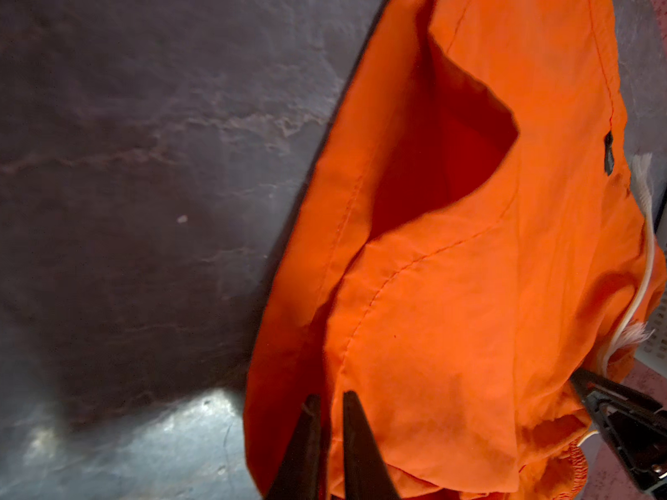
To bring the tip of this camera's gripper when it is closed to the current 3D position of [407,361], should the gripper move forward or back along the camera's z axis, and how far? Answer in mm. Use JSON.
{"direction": "forward", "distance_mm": 27}

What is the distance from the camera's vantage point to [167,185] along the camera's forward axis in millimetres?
72

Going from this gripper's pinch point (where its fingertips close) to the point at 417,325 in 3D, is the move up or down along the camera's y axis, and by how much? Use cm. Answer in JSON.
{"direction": "up", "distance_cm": 2.1}

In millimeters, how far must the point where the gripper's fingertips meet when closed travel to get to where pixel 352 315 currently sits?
30

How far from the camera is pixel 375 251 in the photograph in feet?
0.340

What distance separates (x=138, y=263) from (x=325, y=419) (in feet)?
0.224

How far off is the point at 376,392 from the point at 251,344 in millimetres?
57

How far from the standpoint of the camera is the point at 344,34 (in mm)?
89

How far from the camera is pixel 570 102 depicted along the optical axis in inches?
6.73

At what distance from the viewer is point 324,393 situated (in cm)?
9.9

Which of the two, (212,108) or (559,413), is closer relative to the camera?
(212,108)

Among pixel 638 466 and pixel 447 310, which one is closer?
pixel 447 310

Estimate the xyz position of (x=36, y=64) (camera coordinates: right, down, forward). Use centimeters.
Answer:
(-5.9, -3.5, 5.6)

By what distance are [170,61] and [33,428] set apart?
0.090 m

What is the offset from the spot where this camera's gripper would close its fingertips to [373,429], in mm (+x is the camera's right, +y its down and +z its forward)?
(18, 21, 26)

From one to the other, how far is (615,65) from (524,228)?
0.137 m

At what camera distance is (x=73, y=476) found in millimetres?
75

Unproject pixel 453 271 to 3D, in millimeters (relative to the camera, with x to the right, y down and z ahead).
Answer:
(51, 9, 119)

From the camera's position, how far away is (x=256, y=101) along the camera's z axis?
0.080 meters

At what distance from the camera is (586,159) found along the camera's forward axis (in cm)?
20.2

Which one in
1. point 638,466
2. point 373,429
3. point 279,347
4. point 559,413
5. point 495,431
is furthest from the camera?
point 559,413

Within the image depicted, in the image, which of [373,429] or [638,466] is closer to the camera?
[373,429]

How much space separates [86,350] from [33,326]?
12 mm

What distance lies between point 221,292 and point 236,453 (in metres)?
0.059

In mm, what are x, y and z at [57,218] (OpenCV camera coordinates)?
(-62, -7, 62)

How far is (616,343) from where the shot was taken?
0.306 meters

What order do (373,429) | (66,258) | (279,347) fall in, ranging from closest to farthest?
(66,258), (279,347), (373,429)
